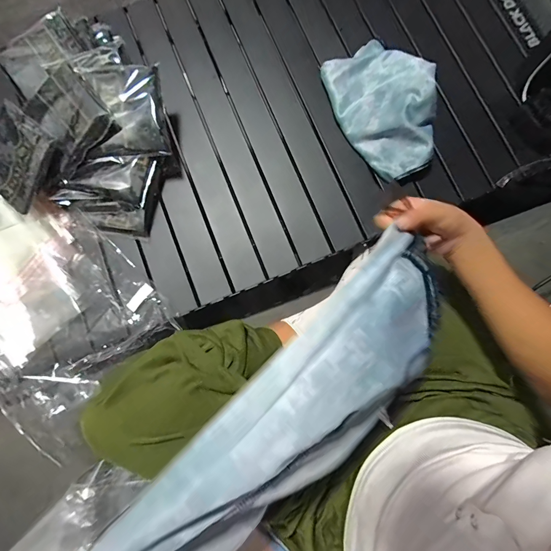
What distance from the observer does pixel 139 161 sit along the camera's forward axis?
47.4 cm

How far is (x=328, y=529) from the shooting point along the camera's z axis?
39.1 centimetres

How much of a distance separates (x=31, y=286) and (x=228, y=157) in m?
0.37

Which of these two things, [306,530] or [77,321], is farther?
[77,321]

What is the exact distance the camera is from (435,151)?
522mm

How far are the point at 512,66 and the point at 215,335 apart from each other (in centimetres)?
69.5

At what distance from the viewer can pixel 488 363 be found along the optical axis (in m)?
0.43

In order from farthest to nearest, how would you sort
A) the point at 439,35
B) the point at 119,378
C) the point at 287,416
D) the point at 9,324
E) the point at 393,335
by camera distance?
the point at 439,35
the point at 9,324
the point at 119,378
the point at 393,335
the point at 287,416

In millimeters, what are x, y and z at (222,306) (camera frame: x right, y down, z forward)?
(-96, 57, 557)

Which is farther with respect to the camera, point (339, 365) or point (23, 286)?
point (23, 286)

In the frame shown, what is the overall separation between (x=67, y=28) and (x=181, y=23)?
0.19 m

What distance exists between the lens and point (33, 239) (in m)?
0.48

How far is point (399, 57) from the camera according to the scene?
0.50 meters

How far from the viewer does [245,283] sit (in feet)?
1.63

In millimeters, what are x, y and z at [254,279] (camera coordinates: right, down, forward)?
(-34, 6, 499)

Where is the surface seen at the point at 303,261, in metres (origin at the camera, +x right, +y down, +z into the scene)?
(0.046, -0.022, 0.502)

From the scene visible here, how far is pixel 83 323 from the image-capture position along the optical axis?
0.48 m

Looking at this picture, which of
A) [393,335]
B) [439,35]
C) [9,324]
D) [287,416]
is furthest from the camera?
[439,35]

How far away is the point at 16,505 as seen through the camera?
461mm

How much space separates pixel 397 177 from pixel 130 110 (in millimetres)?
434

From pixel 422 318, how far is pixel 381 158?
314mm

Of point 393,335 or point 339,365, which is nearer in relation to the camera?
point 339,365

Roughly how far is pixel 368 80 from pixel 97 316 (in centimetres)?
59.1
